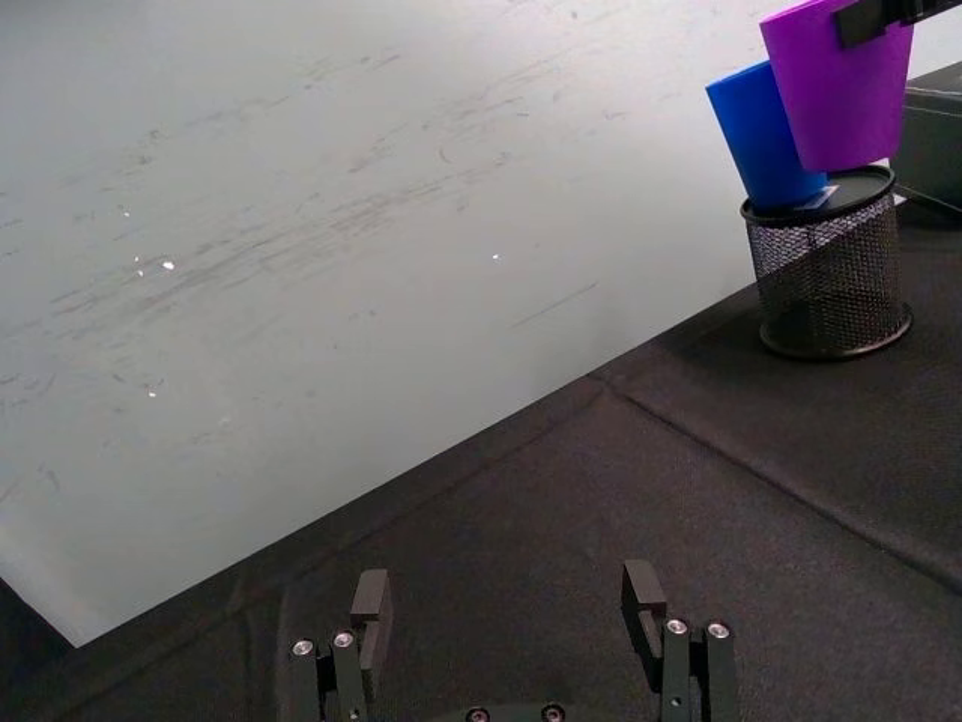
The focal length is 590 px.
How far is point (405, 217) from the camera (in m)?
0.652
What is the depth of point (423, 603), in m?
0.320
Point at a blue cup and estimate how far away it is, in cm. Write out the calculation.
Position in the image: (746, 101)
Edge pixels: (732, 75), (796, 203)
Size in pixels = √((796 − 732)² + (203 − 75)²) = 143 px
True size ≈ 8.6 cm
Depth = focal length × true size / size in pixels = 590 × 8.6 / 143 = 35.5 cm
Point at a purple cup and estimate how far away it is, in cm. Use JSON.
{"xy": [844, 97], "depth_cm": 28.9}
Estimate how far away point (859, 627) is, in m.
0.226
